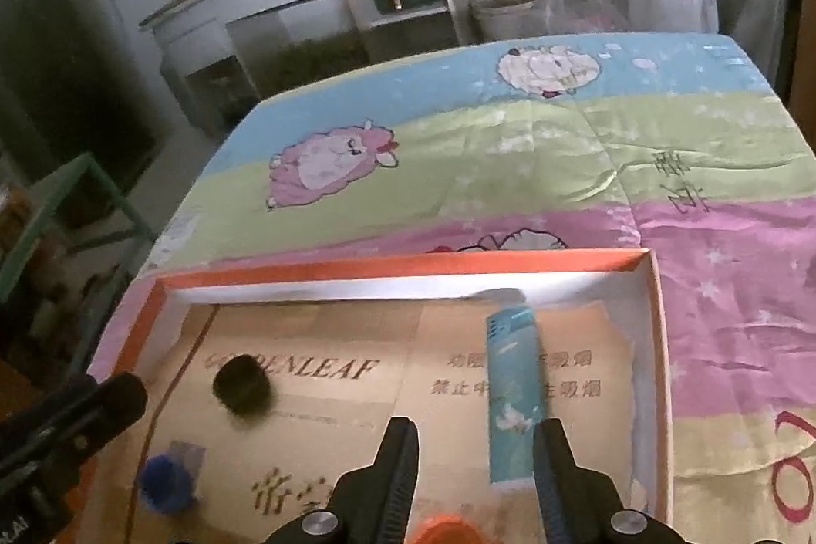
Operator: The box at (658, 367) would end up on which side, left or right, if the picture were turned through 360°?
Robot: Right.
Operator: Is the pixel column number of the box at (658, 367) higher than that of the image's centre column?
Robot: Yes.
